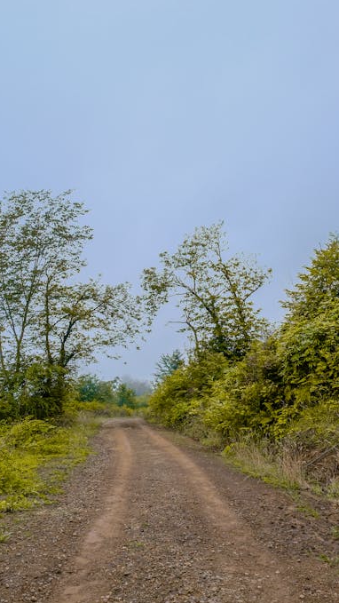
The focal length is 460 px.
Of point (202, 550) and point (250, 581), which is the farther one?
point (202, 550)

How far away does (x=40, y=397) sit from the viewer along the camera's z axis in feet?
69.2

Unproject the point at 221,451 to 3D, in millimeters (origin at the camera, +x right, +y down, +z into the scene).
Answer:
(1567, 4552, 13961)

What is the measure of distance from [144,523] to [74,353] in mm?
18819

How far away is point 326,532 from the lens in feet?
19.6

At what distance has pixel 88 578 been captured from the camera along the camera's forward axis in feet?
16.0

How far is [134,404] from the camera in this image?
46.4 meters

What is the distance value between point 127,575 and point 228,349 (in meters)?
19.0

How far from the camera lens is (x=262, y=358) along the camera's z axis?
12.9 meters

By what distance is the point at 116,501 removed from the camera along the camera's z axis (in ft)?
26.8

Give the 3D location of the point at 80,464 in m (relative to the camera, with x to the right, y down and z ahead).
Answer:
(-2.38, 4.33, 12.20)

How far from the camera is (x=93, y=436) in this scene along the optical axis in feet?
64.7

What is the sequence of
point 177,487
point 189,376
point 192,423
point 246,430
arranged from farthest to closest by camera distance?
point 189,376, point 192,423, point 246,430, point 177,487

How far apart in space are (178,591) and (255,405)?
343 inches

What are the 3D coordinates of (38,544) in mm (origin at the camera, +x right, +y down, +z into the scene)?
(-1697, 3152, 5939)

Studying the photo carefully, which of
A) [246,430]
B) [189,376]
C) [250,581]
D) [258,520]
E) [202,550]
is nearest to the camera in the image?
[250,581]

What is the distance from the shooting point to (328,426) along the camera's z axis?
367 inches

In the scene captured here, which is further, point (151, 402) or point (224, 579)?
point (151, 402)

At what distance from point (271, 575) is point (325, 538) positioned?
135cm

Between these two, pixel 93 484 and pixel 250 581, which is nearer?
pixel 250 581

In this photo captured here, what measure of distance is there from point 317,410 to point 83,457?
6.79m

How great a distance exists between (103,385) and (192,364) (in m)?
22.2

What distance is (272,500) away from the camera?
7.71 meters
